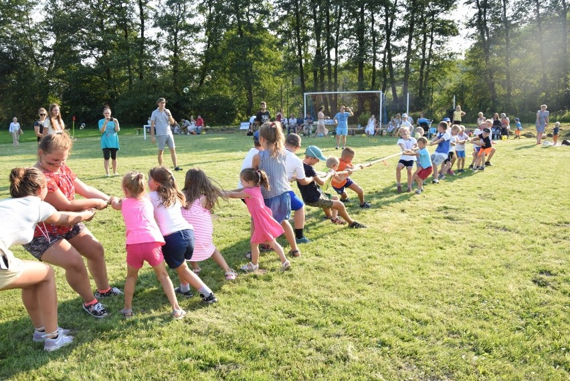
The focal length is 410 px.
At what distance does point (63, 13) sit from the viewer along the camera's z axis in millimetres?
41375

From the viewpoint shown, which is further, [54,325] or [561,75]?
[561,75]

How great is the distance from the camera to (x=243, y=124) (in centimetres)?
3120

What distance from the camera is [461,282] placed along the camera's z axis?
4336 mm

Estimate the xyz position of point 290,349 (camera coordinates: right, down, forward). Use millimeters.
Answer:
(39, 1231, 3215)

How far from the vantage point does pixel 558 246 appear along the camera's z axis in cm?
535

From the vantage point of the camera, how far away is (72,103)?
137 feet

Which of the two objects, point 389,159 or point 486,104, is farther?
point 486,104

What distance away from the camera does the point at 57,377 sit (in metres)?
2.92

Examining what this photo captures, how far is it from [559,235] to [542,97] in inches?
1354

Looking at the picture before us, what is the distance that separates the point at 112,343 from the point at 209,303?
3.10 ft

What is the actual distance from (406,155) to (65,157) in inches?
272

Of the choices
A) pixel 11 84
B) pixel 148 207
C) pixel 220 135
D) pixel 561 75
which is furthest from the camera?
pixel 11 84

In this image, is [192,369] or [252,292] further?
[252,292]

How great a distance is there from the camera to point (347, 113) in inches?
724

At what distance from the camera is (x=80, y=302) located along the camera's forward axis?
402 cm

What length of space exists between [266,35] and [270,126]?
3895 cm

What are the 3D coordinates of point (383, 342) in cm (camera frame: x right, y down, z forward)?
(78, 121, 331)

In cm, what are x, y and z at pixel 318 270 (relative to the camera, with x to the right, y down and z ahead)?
(39, 91, 475)

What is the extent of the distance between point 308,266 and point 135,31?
44673mm

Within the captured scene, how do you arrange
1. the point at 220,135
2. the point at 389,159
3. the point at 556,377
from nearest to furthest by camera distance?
1. the point at 556,377
2. the point at 389,159
3. the point at 220,135

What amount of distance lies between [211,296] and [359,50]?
3650cm

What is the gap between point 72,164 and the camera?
1328 centimetres
